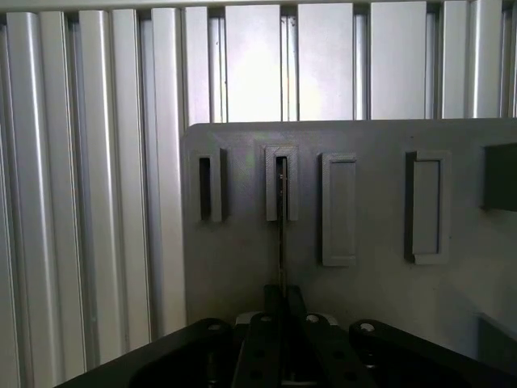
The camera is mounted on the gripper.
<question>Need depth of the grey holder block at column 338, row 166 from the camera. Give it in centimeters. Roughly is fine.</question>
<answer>16 cm.</answer>
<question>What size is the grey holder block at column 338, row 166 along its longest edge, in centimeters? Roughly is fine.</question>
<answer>6 cm.</answer>
